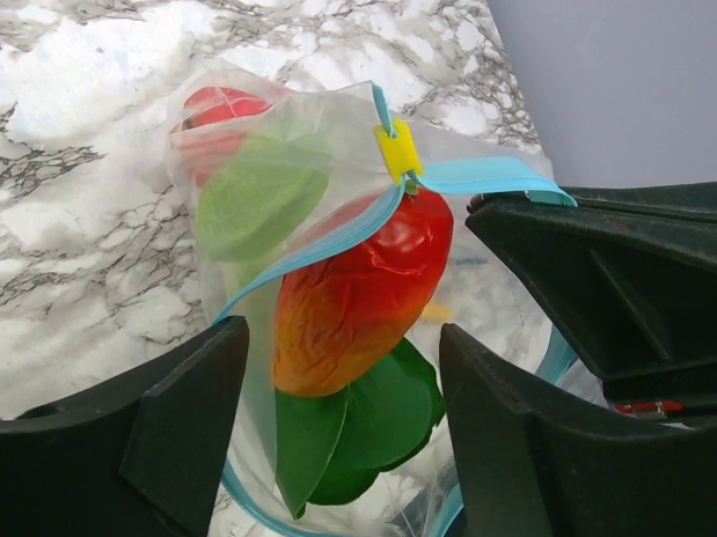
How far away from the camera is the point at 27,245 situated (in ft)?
0.95

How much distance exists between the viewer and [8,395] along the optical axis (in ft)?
0.89

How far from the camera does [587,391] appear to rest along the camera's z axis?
0.60m

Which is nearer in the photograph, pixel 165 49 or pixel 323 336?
pixel 323 336

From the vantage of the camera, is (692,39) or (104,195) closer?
(104,195)

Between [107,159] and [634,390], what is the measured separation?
346mm

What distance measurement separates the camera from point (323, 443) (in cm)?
16.5

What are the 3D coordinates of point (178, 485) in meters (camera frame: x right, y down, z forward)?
(-0.038, 0.046, 0.094)

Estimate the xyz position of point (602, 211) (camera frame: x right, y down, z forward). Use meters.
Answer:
(0.071, -0.017, 0.132)

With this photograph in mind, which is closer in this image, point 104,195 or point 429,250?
point 429,250

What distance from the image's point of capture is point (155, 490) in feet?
0.27

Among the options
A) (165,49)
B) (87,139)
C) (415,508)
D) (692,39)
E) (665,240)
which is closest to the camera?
(665,240)

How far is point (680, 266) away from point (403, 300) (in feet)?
0.27

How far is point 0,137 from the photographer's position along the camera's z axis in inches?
11.48

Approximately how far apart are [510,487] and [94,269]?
1.028 ft

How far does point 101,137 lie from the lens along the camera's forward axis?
326 millimetres

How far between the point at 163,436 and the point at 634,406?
0.15 meters

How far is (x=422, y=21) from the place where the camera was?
1.809 feet

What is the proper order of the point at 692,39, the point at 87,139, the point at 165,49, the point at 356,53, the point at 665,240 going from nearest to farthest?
the point at 665,240 < the point at 87,139 < the point at 165,49 < the point at 356,53 < the point at 692,39

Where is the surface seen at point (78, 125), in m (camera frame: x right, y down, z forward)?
(-0.197, -0.101, 0.318)

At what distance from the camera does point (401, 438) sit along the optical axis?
6.65 inches

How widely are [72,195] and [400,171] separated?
28.3 cm

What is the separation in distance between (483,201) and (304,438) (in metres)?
0.11
